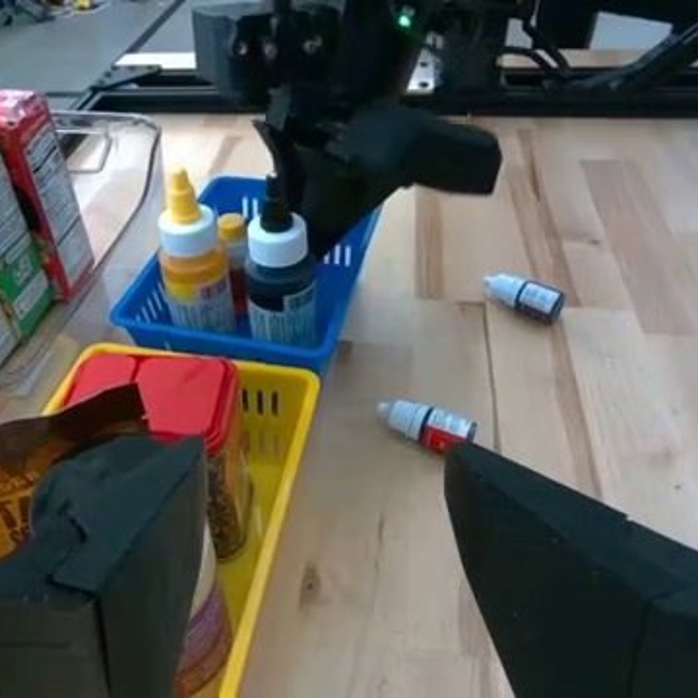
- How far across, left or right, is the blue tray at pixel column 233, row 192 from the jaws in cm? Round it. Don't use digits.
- Four centimetres left
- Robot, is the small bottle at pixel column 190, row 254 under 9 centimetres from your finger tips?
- No
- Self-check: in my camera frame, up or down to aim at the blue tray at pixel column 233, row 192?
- Up
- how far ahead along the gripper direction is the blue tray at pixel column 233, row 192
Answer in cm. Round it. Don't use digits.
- Thirty-three centimetres
